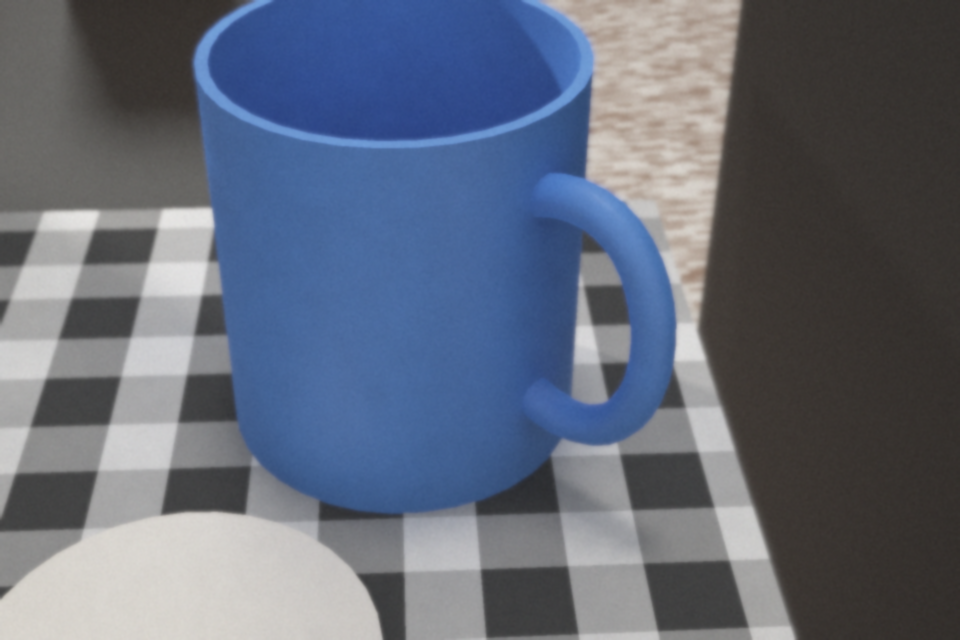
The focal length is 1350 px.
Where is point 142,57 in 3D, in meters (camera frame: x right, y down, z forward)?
(-0.135, -0.105, 0.540)

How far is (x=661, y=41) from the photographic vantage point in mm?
2427

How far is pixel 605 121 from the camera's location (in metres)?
2.176

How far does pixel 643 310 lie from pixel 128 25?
35.6cm

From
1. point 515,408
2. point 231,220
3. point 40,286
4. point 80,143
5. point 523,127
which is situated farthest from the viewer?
point 80,143

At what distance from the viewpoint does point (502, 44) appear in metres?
0.344

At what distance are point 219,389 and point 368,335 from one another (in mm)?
86

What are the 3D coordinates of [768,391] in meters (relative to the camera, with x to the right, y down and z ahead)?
(0.218, 0.054, 1.020)

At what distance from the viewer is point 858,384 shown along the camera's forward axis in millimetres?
860

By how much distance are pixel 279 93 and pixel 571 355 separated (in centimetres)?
10.1

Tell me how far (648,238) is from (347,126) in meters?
0.114

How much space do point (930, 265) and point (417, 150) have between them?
546 mm

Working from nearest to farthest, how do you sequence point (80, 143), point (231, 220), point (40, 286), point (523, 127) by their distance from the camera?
1. point (523, 127)
2. point (231, 220)
3. point (40, 286)
4. point (80, 143)

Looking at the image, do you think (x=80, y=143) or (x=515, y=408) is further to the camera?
(x=80, y=143)

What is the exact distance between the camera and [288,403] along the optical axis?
0.321m

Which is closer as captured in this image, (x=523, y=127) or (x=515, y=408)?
(x=523, y=127)

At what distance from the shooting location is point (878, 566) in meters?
0.856

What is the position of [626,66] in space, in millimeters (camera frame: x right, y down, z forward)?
(255, -441, 2342)

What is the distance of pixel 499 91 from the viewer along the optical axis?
0.353 m

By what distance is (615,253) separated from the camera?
0.927ft

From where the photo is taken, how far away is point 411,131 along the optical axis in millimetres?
369

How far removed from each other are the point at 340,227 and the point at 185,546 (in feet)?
0.292

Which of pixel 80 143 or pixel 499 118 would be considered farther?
pixel 80 143
